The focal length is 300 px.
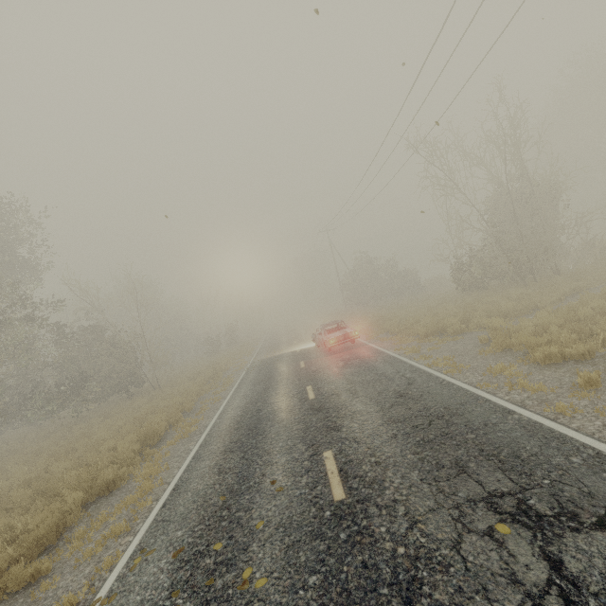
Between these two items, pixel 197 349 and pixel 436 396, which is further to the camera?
pixel 197 349

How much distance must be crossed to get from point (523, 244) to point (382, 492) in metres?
18.2

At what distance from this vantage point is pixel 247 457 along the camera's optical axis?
22.6 ft

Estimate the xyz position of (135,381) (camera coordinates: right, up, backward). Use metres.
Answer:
(-13.05, -6.10, -23.66)

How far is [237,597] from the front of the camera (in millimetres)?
3467

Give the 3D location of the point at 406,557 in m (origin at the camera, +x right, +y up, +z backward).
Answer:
(1.13, -2.76, -3.29)

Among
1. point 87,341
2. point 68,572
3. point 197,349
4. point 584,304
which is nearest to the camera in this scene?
point 68,572

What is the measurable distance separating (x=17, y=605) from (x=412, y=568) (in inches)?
248

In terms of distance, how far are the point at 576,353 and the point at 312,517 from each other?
712 centimetres

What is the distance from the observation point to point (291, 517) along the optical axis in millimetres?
4477

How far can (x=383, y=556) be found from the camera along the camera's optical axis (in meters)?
3.39

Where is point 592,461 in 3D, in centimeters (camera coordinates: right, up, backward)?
(374, -205, -392)

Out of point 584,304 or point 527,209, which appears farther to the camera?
point 527,209

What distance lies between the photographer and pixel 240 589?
3.52m

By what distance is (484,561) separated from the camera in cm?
301

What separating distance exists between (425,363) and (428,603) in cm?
812

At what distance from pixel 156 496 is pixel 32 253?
792 inches

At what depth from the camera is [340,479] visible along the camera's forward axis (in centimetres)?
499

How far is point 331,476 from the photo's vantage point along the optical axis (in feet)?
16.9

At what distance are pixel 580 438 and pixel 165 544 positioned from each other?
6.56 meters

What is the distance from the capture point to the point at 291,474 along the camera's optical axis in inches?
221

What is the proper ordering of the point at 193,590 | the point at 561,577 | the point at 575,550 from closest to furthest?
1. the point at 561,577
2. the point at 575,550
3. the point at 193,590
